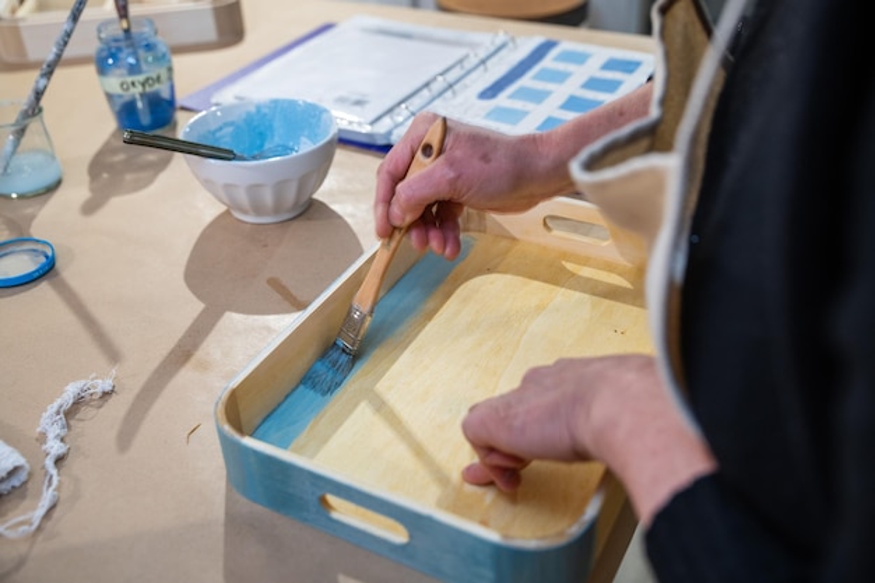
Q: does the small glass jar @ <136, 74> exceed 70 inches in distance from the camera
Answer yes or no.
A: No
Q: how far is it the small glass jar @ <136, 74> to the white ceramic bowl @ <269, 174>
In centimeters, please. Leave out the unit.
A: 23.9
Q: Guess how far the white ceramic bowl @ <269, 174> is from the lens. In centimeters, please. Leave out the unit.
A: 104.8
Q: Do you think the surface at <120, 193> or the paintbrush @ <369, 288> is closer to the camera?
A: paintbrush @ <369, 288>
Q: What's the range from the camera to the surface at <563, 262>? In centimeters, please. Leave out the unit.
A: 103.0
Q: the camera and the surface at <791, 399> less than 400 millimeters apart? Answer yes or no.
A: No
